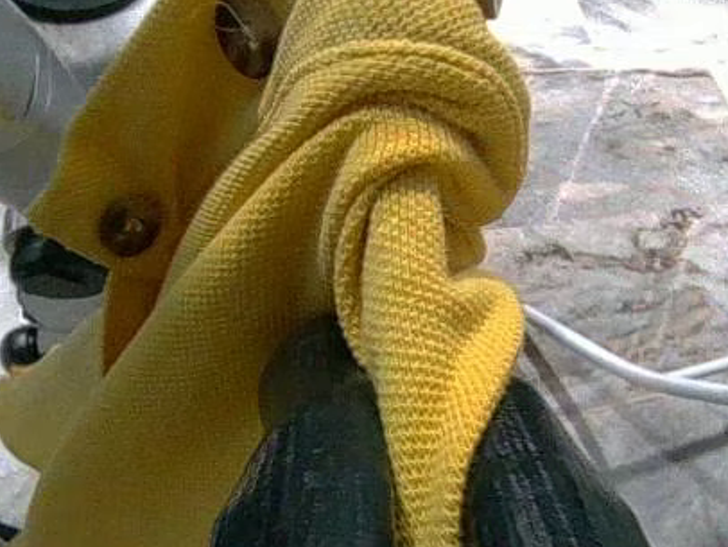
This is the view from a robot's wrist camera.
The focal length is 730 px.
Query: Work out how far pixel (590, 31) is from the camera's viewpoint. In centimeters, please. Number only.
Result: 136.8
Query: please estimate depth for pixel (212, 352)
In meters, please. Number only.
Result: 0.095
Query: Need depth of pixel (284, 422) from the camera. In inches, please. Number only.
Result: 2.7
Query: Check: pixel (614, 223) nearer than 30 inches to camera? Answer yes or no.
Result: no
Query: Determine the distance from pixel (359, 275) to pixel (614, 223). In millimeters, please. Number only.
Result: 1164
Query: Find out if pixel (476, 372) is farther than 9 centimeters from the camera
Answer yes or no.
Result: no
